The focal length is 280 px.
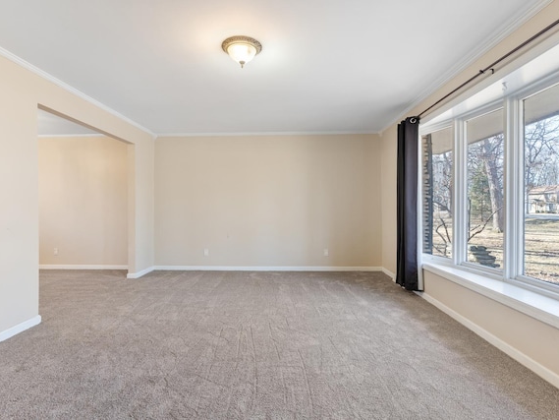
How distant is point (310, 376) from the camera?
1970 millimetres

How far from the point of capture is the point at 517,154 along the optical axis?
8.42 feet

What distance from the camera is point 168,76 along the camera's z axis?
9.70ft

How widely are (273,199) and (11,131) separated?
3.64 m

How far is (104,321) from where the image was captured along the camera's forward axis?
2.90 meters

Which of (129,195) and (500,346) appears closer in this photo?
(500,346)

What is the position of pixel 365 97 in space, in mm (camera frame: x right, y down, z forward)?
(1102, -1433, 3651)

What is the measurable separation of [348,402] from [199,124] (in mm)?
4345

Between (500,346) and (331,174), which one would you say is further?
(331,174)

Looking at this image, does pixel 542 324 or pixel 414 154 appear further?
pixel 414 154

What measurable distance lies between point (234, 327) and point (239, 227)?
8.74 feet

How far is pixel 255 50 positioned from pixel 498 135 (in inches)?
98.2

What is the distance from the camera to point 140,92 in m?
3.39

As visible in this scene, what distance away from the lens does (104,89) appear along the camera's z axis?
10.7ft

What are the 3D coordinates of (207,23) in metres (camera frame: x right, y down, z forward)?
(-0.54, -1.40, 2.11)

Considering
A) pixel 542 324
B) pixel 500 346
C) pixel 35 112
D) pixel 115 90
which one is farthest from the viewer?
pixel 115 90

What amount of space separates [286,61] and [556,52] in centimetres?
197

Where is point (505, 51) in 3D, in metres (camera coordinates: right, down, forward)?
(1.77, -1.24, 2.26)

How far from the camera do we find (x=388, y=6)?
1967 mm

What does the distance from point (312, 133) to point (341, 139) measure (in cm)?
54

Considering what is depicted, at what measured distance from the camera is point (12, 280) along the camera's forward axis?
2.54m

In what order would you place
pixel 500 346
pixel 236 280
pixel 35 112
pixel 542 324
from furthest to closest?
pixel 236 280
pixel 35 112
pixel 500 346
pixel 542 324

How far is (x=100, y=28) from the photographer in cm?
214
